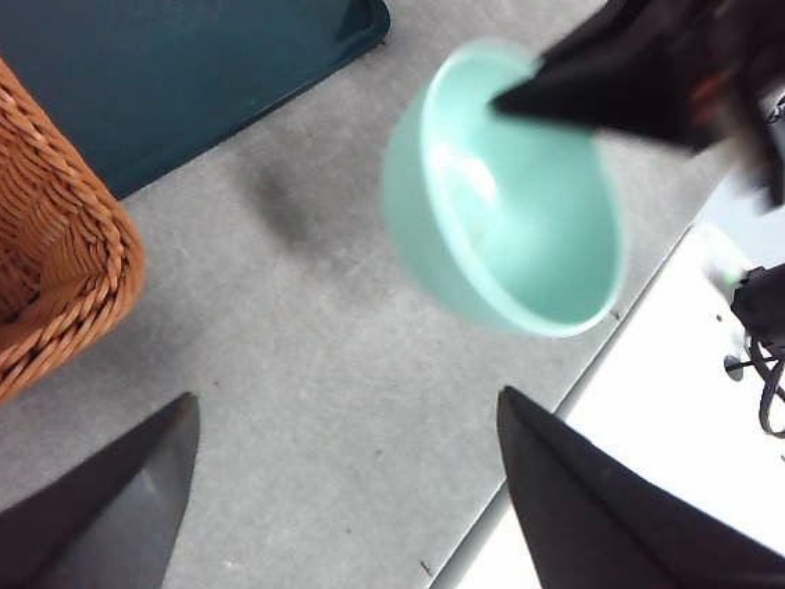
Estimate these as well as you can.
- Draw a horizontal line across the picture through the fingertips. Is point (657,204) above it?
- Yes.
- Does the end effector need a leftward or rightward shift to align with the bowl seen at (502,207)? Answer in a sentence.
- To reach the bowl seen at (502,207), the hand has to go right.
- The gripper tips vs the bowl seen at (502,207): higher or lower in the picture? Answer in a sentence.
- The gripper tips are lower in the picture.
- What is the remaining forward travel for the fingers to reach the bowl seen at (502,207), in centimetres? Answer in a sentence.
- The along-axis distance from the fingertips to the bowl seen at (502,207) works out to 21.7 cm.
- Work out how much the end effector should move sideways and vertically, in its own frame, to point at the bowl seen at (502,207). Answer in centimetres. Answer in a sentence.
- Aligning the claw with the bowl seen at (502,207) in the end effector's frame takes 7.9 cm to the right and 2.2 cm down.
